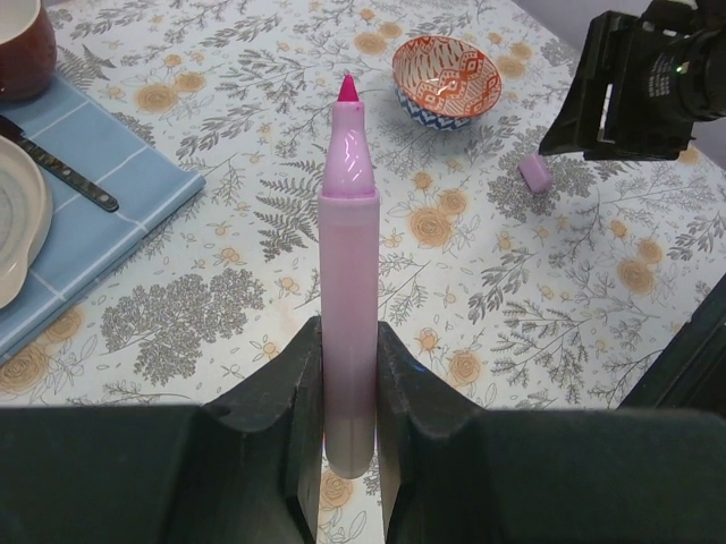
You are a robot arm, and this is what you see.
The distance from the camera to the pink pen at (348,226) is 10.1 cm.
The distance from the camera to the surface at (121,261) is 37.5 cm.
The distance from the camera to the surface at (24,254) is 34.1 cm.
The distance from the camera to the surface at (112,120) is 43.6 cm.
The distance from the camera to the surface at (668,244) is 47.9 cm.
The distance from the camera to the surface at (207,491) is 3.5 cm.
